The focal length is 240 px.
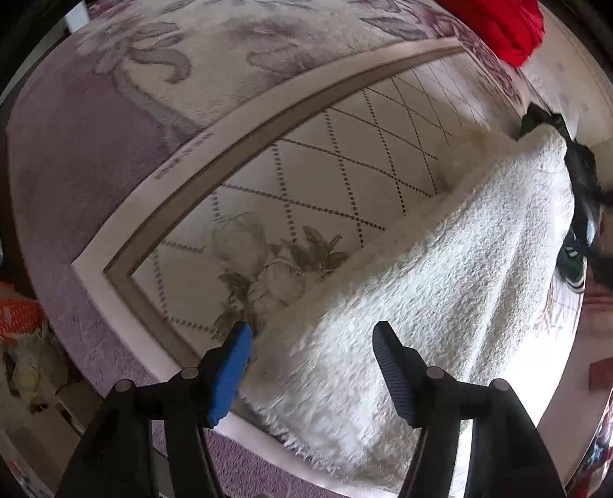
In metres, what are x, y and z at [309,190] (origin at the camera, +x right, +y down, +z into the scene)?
(0.002, -0.047, 0.194)

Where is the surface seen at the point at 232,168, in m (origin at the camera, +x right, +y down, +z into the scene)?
(-0.059, -0.065, 0.183)

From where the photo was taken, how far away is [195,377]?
0.072m

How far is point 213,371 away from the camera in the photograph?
0.076m

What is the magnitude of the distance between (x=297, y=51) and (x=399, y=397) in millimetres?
321

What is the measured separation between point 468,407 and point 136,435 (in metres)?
0.106

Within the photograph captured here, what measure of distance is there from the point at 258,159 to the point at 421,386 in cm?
18.7

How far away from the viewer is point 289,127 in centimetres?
19.9

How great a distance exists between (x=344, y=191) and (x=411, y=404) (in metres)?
0.170

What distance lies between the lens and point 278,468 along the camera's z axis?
5.60 inches

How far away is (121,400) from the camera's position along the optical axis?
0.053 meters

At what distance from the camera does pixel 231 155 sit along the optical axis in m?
0.183

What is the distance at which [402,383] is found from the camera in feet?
0.242

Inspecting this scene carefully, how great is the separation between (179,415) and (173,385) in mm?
17

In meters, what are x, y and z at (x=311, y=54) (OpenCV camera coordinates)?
(0.005, -0.227, 0.217)

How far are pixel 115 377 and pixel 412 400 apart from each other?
0.213 meters

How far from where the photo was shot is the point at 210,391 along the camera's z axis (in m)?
0.067

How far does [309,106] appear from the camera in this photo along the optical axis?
0.205 meters
